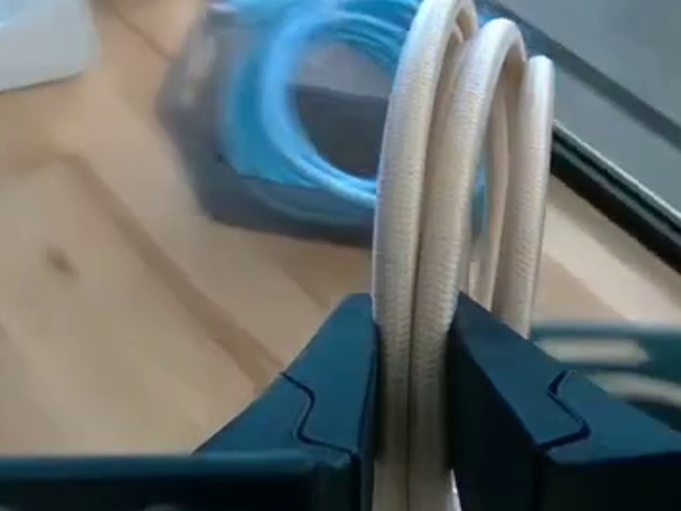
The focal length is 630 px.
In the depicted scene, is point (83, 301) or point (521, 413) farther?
point (83, 301)

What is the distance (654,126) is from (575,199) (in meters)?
1.46

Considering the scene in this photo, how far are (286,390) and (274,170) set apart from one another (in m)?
0.27

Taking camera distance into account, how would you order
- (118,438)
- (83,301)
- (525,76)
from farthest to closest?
(83,301) > (118,438) > (525,76)

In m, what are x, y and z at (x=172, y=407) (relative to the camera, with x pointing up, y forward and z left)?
(-0.076, 0.322, 0.084)

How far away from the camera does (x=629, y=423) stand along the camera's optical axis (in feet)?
0.21

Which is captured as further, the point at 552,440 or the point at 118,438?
the point at 118,438

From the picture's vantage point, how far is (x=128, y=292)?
352 millimetres

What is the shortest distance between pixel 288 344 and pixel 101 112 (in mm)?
206

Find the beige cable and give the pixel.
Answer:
(462, 166)

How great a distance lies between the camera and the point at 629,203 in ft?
1.26

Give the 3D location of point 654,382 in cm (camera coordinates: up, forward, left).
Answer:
(-5.8, 28.4, -14.3)

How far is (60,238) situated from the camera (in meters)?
0.37

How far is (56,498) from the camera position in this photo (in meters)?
0.04

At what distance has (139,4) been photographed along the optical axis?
0.47 meters

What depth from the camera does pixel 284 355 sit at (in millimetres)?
339

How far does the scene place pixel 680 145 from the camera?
161.9cm

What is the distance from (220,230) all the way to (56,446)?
14.1 centimetres
